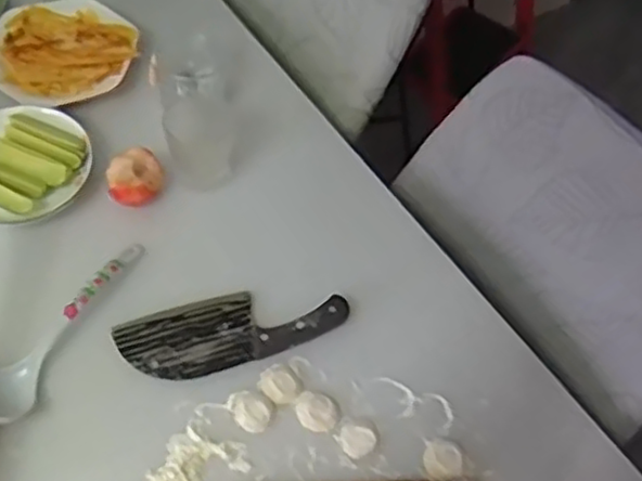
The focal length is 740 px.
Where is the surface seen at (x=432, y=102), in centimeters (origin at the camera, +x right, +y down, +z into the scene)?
(22.8, -29.0, 161.0)

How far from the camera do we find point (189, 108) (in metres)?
0.90

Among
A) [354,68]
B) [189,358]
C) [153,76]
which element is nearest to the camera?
[189,358]

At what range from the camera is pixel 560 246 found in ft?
2.86

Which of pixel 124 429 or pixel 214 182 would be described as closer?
pixel 124 429

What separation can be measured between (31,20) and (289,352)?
61.7 cm

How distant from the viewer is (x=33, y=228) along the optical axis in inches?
34.18

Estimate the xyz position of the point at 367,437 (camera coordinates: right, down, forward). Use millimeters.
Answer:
(44, 197, 747)

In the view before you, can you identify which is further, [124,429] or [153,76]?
[153,76]

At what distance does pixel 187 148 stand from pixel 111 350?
267 mm

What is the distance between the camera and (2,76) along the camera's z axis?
95.3 cm

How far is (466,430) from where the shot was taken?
76.1 cm

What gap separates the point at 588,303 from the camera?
0.85 m

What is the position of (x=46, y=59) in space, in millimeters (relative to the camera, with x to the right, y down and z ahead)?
(-378, -250, 984)

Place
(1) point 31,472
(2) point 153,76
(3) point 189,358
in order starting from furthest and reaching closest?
(2) point 153,76 > (3) point 189,358 > (1) point 31,472

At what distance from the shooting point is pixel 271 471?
722 millimetres

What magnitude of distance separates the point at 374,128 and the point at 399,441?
104.7 cm

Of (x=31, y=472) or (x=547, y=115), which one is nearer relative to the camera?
(x=31, y=472)

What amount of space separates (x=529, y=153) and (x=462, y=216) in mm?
127

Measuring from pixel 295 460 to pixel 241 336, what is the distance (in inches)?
5.57

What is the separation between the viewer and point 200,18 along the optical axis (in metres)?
1.08

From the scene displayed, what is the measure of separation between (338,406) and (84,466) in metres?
0.26

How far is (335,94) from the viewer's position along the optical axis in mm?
1086
